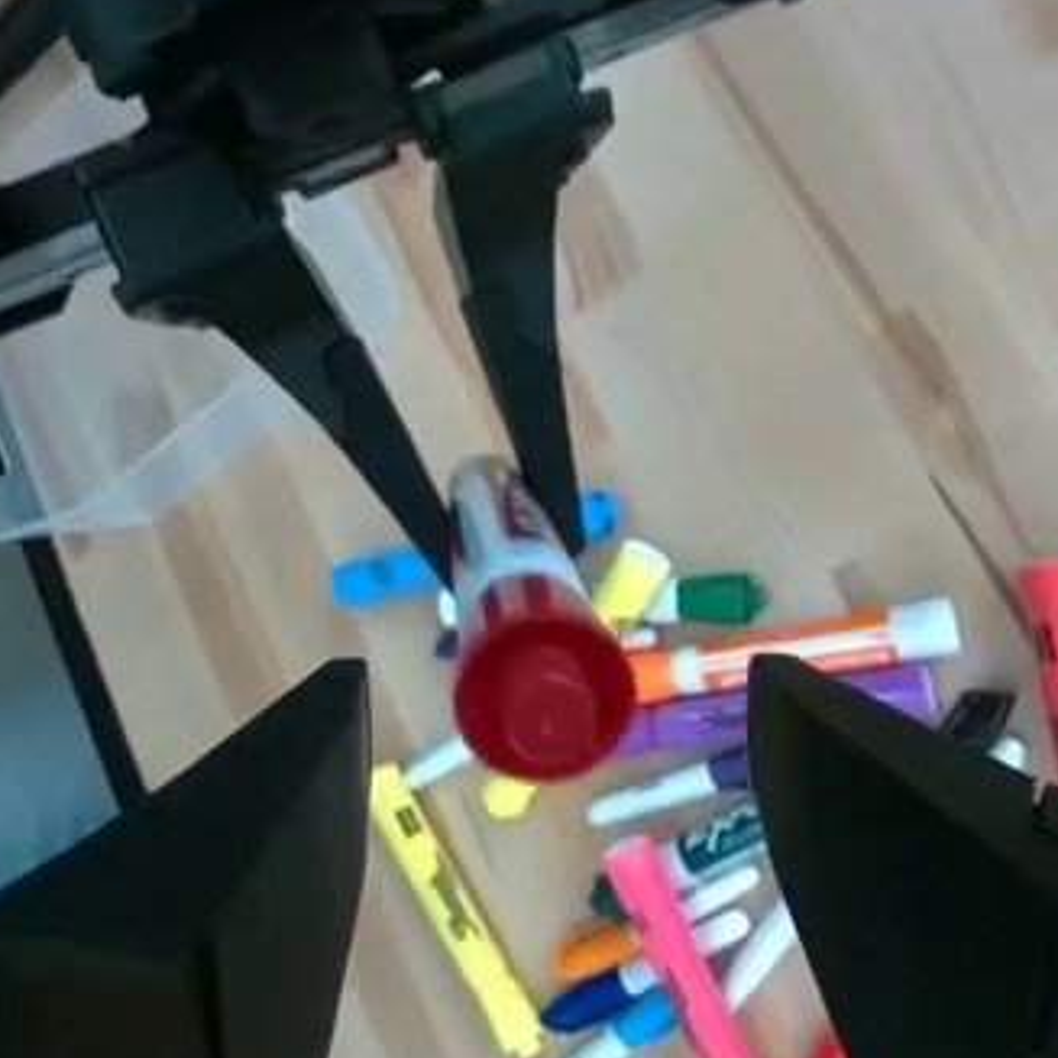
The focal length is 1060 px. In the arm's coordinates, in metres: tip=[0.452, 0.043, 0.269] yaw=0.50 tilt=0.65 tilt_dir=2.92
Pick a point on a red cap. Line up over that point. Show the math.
Red cap: pixel (541, 687)
Where the gripper would land: (586, 713)
Offset right in the picture ≈ -0.002 m
Offset up in the picture ≈ 0.003 m
Picture right, in the arm's axes = (cos(yaw), sin(yaw)) = (cos(0.50), sin(0.50)) = (0.878, 0.479)
Picture up, in the arm's axes = (-sin(yaw), cos(yaw)) = (-0.479, 0.878)
Move = offset right * picture right + offset up * picture up = -0.002 * (0.878, 0.479) + 0.003 * (-0.479, 0.878) = (-0.003, 0.002) m
New position = tip + move = (0.452, 0.043) + (-0.003, 0.002) = (0.449, 0.045) m
Distance to move = sqrt((-0.003)^2 + 0.002^2) = 0.004 m
Lined up before moving (within 0.02 m)? 0.004 < 0.02, so yes
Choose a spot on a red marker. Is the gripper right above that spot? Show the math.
Red marker: pixel (1053, 577)
Where the gripper would land: (586, 713)
Offset right in the picture ≈ 0.036 m
Offset up in the picture ≈ 0.017 m
Picture right, in the arm's axes = (cos(yaw), sin(yaw)) = (cos(0.50), sin(0.50)) = (0.878, 0.479)
Picture up, in the arm's axes = (-sin(yaw), cos(yaw)) = (-0.479, 0.878)
Move = offset right * picture right + offset up * picture up = 0.036 * (0.878, 0.479) + 0.017 * (-0.479, 0.878) = (0.023, 0.032) m
New position = tip + move = (0.452, 0.043) + (0.023, 0.032) = (0.475, 0.075) m
Distance to move = sqrt(0.023^2 + 0.032^2) = 0.039 m
Lined up (within 0.02 m)? 0.039 >= 0.02, so no
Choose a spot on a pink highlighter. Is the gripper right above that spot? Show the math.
Pink highlighter: pixel (635, 868)
Where the gripper would land: (586, 713)
Offset right in the picture ≈ -0.088 m, ignoring height (the point only appears right of the landing spot because of the viewpoint)
Offset up in the picture ≈ -0.080 m
Picture right, in the arm's axes = (cos(yaw), sin(yaw)) = (cos(0.50), sin(0.50)) = (0.878, 0.479)
Picture up, in the arm's axes = (-sin(yaw), cos(yaw)) = (-0.479, 0.878)
Move = offset right * picture right + offset up * picture up = -0.088 * (0.878, 0.479) + (-0.080) * (-0.479, 0.878) = (-0.039, -0.112) m
New position = tip + move = (0.452, 0.043) + (-0.039, -0.112) = (0.413, -0.069) m
Distance to move = sqrt((-0.039)^2 + (-0.112)^2) = 0.119 m
Lined up (within 0.02 m)? 0.119 >= 0.02, so no
